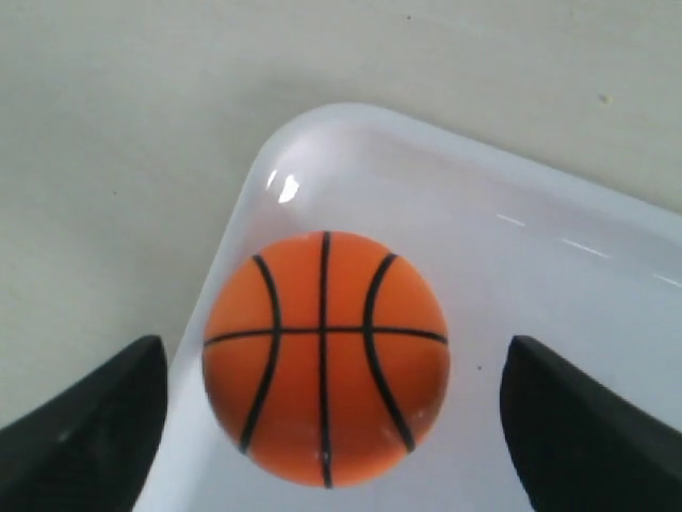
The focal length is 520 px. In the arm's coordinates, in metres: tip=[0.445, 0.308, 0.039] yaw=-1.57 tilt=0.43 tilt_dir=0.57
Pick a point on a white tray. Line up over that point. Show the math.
White tray: pixel (524, 248)
Where the gripper would land: (337, 374)
Offset right in the picture ≈ 0.045 m
Offset up in the picture ≈ 0.029 m
Picture right, in the arm's axes = (cos(yaw), sin(yaw)) = (cos(-1.57), sin(-1.57)) = (0.001, -1.000)
Picture up, in the arm's axes = (-sin(yaw), cos(yaw)) = (1.000, 0.001)
Move = offset right * picture right + offset up * picture up = 0.045 * (0.001, -1.000) + 0.029 * (1.000, 0.001) = (0.029, -0.045) m
New position = tip + move = (0.445, 0.308) + (0.029, -0.045) = (0.474, 0.263) m
Distance to move = sqrt(0.029^2 + (-0.045)^2) = 0.054 m
Lined up to begin with (within 0.02 m)? 0.054 >= 0.02, so no
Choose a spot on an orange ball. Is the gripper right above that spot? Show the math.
Orange ball: pixel (327, 354)
Where the gripper would land: (337, 374)
Offset right in the picture ≈ 0.002 m
Offset up in the picture ≈ 0.008 m
Picture right, in the arm's axes = (cos(yaw), sin(yaw)) = (cos(-1.57), sin(-1.57)) = (0.001, -1.000)
Picture up, in the arm's axes = (-sin(yaw), cos(yaw)) = (1.000, 0.001)
Move = offset right * picture right + offset up * picture up = 0.002 * (0.001, -1.000) + 0.008 * (1.000, 0.001) = (0.008, -0.002) m
New position = tip + move = (0.445, 0.308) + (0.008, -0.002) = (0.453, 0.306) m
Distance to move = sqrt(0.008^2 + (-0.002)^2) = 0.008 m
Lined up (within 0.02 m)? 0.008 < 0.02, so yes
